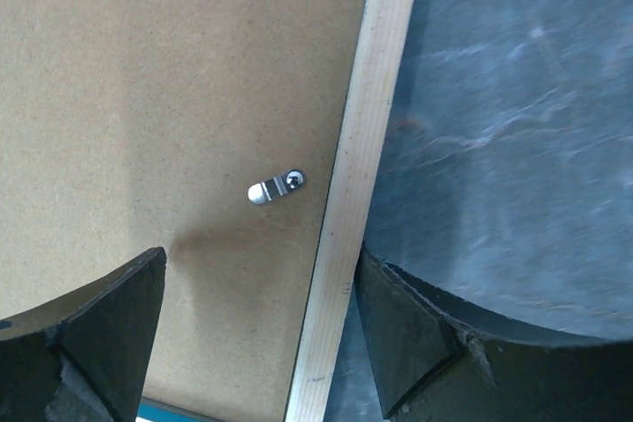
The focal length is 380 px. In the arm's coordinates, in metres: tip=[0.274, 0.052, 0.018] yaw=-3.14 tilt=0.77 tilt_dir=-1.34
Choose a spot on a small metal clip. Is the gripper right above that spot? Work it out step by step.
Small metal clip: pixel (287, 182)
Going straight down, the gripper lands at: (263, 249)
Error right in the image ≈ 0.011 m
Error up in the image ≈ 0.028 m
Image right, in the arm's axes = (cos(yaw), sin(yaw)) = (cos(-3.14), sin(-3.14)) = (-1.000, -0.002)
Image up, in the arm's axes = (-sin(yaw), cos(yaw)) = (0.002, -1.000)
Move = error right × image right + error up × image up = 0.011 × (-1.000, -0.002) + 0.028 × (0.002, -1.000) = (-0.011, -0.028) m
Goal = tip + move = (0.274, 0.052) + (-0.011, -0.028) = (0.263, 0.024) m
Length of the move = √((-0.011)² + (-0.028)²) = 0.030 m
Lined up (within 0.02 m)? 0.030 ≥ 0.02, so no
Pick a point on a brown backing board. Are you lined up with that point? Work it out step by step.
Brown backing board: pixel (99, 116)
Going straight down, the gripper lands at: (263, 249)
Error right in the image ≈ -0.071 m
Error up in the image ≈ 0.055 m
Image right, in the arm's axes = (cos(yaw), sin(yaw)) = (cos(-3.14), sin(-3.14)) = (-1.000, -0.002)
Image up, in the arm's axes = (-sin(yaw), cos(yaw)) = (0.002, -1.000)
Move = error right × image right + error up × image up = -0.071 × (-1.000, -0.002) + 0.055 × (0.002, -1.000) = (0.071, -0.055) m
Goal = tip + move = (0.274, 0.052) + (0.071, -0.055) = (0.345, -0.003) m
Length of the move = √(0.071² + (-0.055)²) = 0.090 m
Lined up (within 0.02 m)? 0.090 ≥ 0.02, so no
